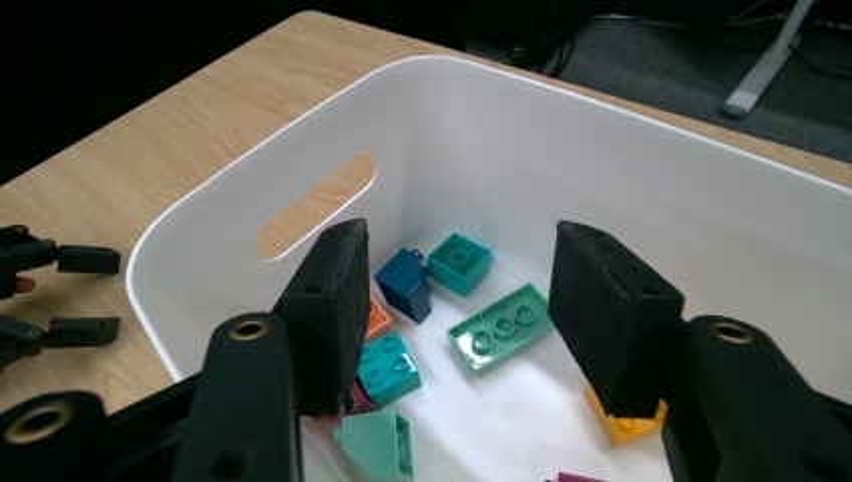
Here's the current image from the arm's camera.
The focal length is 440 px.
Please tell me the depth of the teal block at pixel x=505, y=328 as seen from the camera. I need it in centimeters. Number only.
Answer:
26.9
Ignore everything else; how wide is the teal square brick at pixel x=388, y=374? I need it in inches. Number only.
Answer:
1.2
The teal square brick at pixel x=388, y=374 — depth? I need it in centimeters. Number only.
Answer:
24.9
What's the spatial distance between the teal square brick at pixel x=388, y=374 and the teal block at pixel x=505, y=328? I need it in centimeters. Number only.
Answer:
7.6
